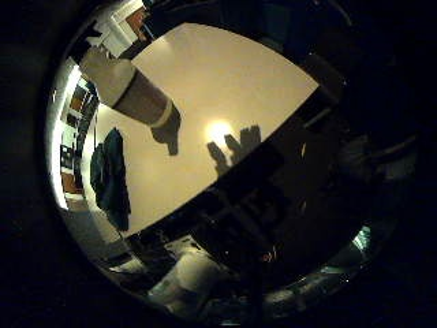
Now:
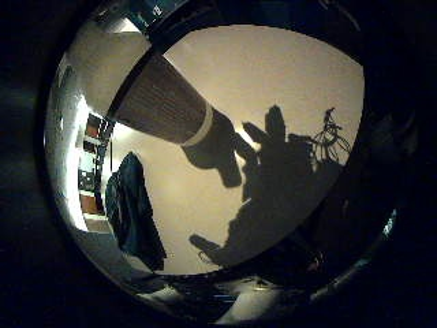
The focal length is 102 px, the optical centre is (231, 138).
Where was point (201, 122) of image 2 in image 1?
[161, 113]
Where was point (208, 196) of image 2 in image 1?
[160, 159]
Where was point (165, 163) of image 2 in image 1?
[139, 137]
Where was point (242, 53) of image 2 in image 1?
[206, 62]
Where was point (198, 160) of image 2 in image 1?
[158, 137]
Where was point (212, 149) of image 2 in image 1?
[166, 131]
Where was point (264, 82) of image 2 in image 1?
[208, 90]
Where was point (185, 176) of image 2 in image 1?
[149, 147]
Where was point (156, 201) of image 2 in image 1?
[129, 165]
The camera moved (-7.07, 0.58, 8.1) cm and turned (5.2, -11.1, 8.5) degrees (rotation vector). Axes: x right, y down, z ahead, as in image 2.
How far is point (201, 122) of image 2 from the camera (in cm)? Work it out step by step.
In image 1: (161, 113)
Lens distortion: too large to triangulate
Depth by eye ~ 12.3 cm
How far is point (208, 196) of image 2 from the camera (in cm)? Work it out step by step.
In image 1: (160, 159)
Lens distortion: too large to triangulate
Depth by eye ~ 11.8 cm
